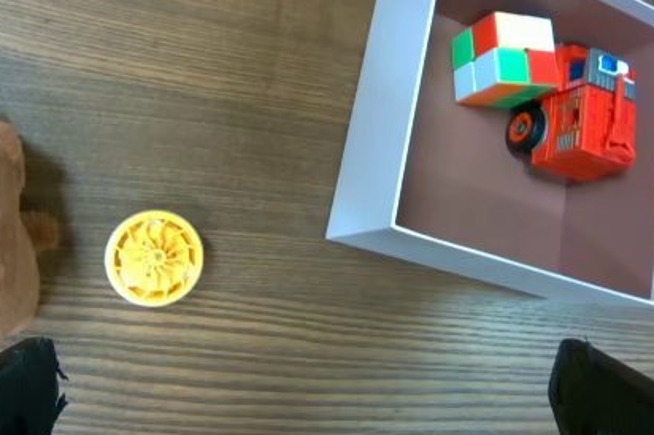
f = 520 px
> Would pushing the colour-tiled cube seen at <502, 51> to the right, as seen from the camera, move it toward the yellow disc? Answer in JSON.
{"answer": "no"}
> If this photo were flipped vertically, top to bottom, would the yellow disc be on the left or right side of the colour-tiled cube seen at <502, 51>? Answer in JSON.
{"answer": "left"}
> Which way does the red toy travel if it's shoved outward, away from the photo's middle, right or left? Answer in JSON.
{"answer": "right"}
